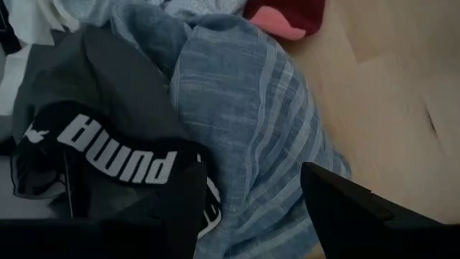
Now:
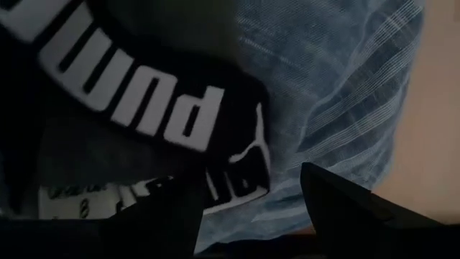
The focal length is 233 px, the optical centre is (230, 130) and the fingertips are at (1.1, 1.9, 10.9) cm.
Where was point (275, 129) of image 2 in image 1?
[222, 169]
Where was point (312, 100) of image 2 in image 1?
[238, 145]
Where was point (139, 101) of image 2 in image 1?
[134, 168]
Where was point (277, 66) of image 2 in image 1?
[212, 132]
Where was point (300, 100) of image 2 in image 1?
[229, 147]
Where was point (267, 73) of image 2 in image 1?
[208, 138]
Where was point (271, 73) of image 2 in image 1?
[210, 137]
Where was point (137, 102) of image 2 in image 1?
[133, 168]
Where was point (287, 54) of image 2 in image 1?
[216, 124]
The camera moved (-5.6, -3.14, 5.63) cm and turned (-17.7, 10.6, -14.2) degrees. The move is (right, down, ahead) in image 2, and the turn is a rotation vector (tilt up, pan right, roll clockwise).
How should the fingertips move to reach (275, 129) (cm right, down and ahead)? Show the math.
In image 1: (222, 169)
Lens distortion: small
Without the rotation = (222, 169) rotated by (17.7, -10.6, 14.2) degrees = (178, 88)
Disparity in x = 178 - 275 = -97 px
Pixels from centre = 178 - 230 = -52 px
Depth = (focal length * move right - pixels from centre * move ahead) / disparity = (233 * (-5.6) - (-52) * 5.63) / (-97) = (-1304.8 - (-292.76)) / (-97) = -1012.04 / (-97) = 10.4 cm
Right of the camera = (x - centre x) * depth / focal length = (275 - 230) * 10.4 / 233 = 2.0 cm
Down from the camera = (y - centre y) * depth / focal length = (129 - 130) * 10.4 / 233 = 0.0 cm
Offset = (right, down, depth) - fingertips = (2.0, 0.0, 10.4) - (1.1, 1.9, 10.9) = (0.9, -1.9, -0.5) cm
Is that point where the fingertips would close? no
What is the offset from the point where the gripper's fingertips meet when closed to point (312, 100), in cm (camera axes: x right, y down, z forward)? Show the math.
In image 1: (238, 145)
Lens distortion: small
Without the rotation = (238, 145) rotated by (17.7, -10.6, 14.2) degrees = (199, 68)
Disparity in x = 199 - 312 = -113 px
Pixels from centre = 199 - 230 = -31 px
Depth = (focal length * move right - pixels from centre * move ahead) / disparity = (233 * (-5.6) - (-31) * 5.63) / (-113) = (-1304.8 - (-174.53)) / (-113) = -1130.27 / (-113) = 10.0 cm
Right of the camera = (x - centre x) * depth / focal length = (312 - 230) * 10.0 / 233 = 3.5 cm
Down from the camera = (y - centre y) * depth / focal length = (100 - 130) * 10.0 / 233 = -1.3 cm
Offset = (right, down, depth) - fingertips = (3.5, -1.3, 10.0) - (1.1, 1.9, 10.9) = (2.4, -3.2, -0.9) cm
Is that point where the fingertips would close? no
